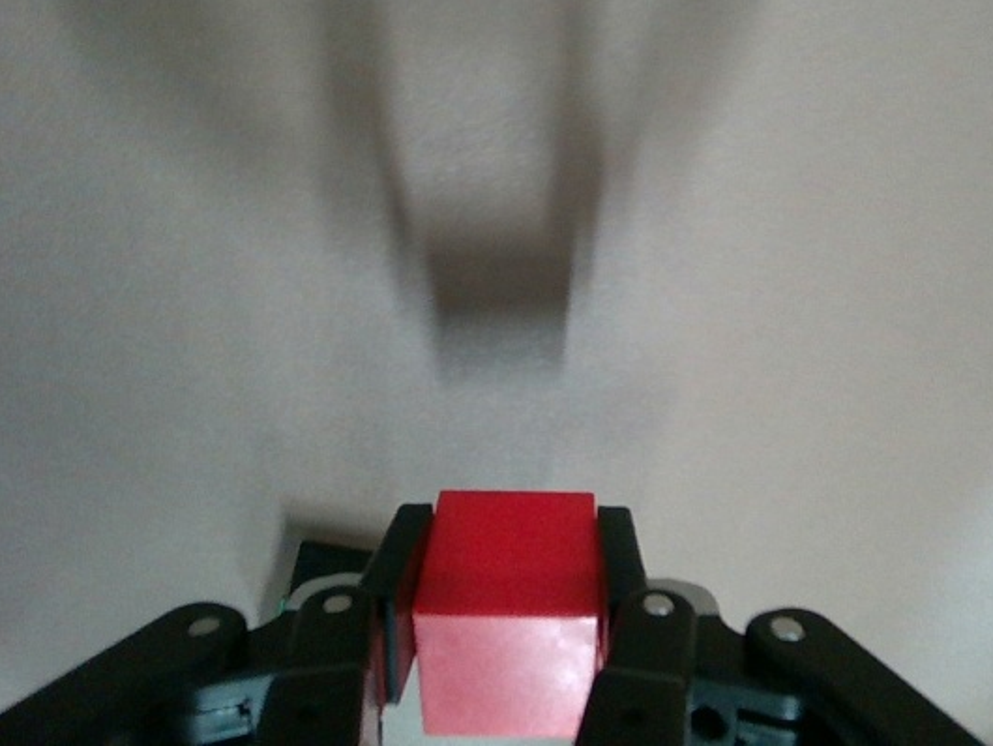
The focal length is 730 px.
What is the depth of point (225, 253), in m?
0.178
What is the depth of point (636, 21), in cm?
15.1
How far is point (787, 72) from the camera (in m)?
0.158
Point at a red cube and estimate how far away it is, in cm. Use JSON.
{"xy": [510, 587], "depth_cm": 12.7}
